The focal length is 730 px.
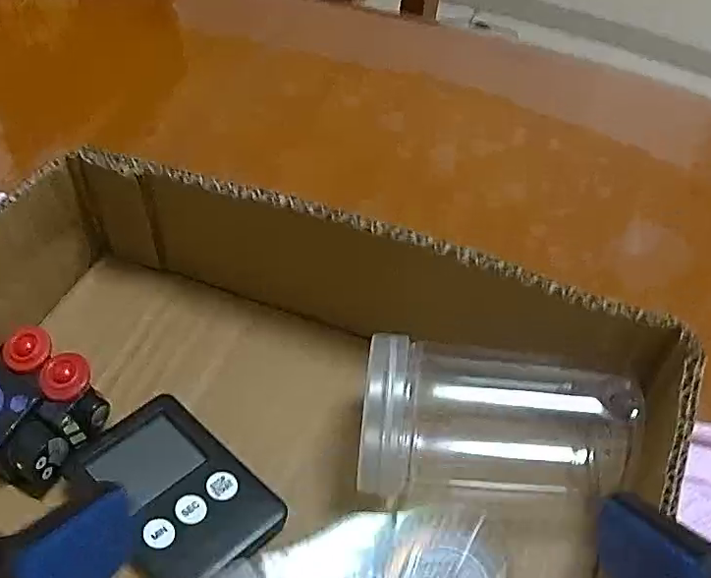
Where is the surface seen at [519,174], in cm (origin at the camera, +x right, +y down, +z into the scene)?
(8.7, -6.2, 38.3)

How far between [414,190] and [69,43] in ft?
0.901

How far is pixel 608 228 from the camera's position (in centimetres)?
36.0

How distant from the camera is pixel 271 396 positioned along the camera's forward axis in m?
0.279

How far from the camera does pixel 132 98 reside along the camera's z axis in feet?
1.377

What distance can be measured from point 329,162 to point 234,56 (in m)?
0.122

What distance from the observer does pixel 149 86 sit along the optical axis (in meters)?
0.428

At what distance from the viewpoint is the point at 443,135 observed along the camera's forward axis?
0.402m

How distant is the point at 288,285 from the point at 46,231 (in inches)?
4.07

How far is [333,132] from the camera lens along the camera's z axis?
0.400m

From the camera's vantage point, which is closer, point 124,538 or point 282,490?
point 124,538

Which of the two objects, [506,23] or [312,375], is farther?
[506,23]

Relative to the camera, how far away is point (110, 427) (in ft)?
0.831

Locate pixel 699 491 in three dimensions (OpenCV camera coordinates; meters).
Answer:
(0.138, 0.080, 0.262)

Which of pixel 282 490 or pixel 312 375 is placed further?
pixel 312 375

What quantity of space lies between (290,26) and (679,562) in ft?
1.466

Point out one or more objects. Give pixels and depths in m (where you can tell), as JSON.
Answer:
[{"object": "black timer", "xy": [182, 500], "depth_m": 0.235}, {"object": "clear jar", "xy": [490, 426]}, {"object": "brown table", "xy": [392, 111], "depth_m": 0.414}, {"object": "cardboard box", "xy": [216, 200], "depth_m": 0.271}]

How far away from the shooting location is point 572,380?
22.6 cm
